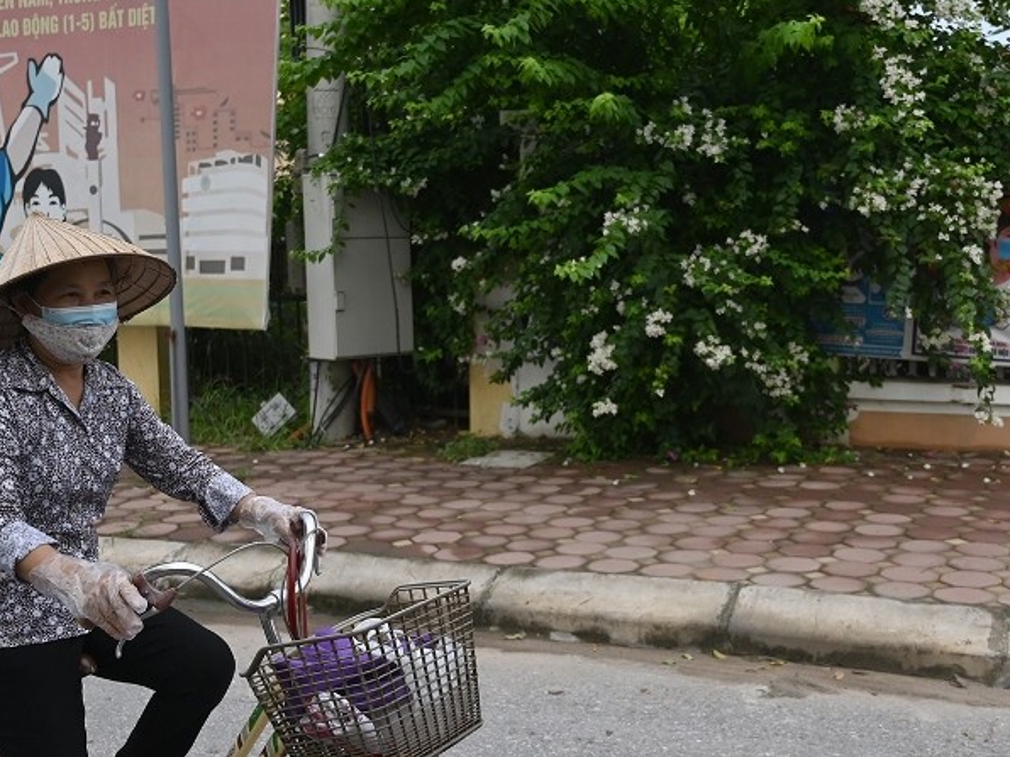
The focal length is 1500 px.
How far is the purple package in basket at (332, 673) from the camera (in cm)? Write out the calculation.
Edge pixels: (274, 674), (402, 671)
True span ≈ 21.0 cm
Span in pixels = √((402 - 274)² + (674 - 671)²) = 128 px
Depth = focal length · true span / span in pixels = 1500 · 21.0 / 128 = 246.1 cm
